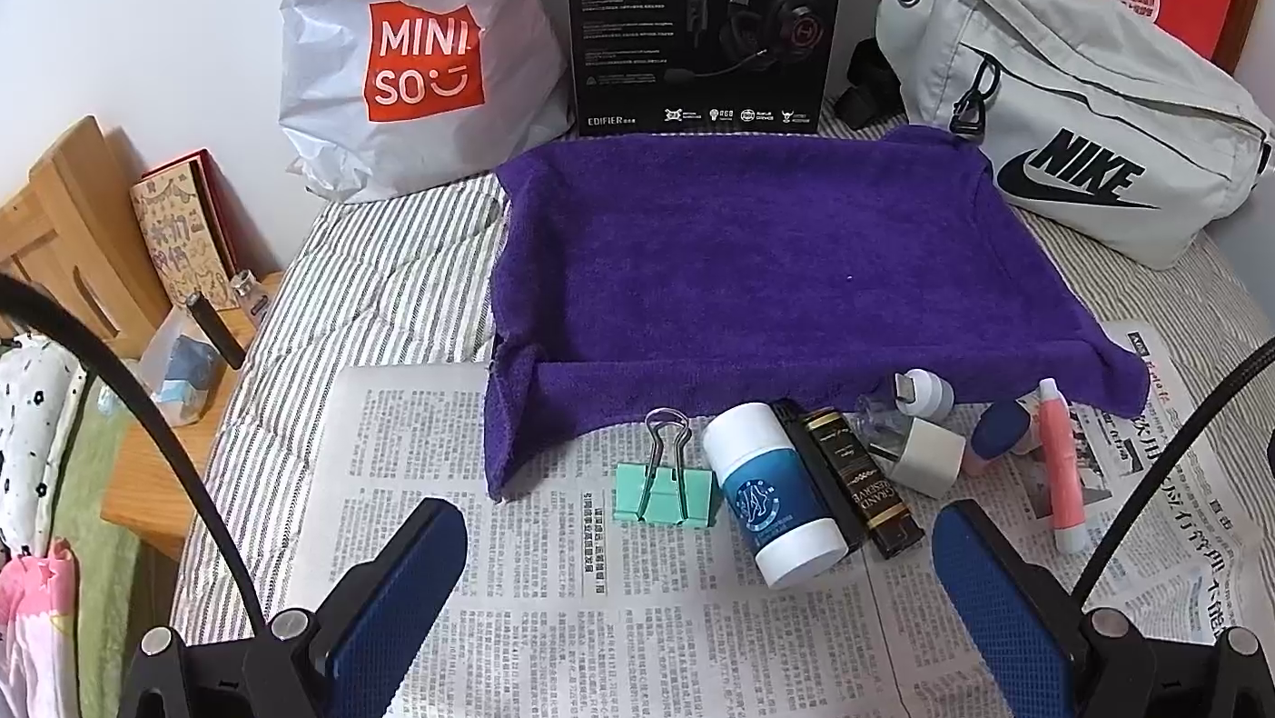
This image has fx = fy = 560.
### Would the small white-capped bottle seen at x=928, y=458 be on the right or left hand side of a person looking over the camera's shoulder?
right

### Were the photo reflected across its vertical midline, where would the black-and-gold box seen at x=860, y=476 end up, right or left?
left

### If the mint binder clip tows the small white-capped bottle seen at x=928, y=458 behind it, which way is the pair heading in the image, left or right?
left

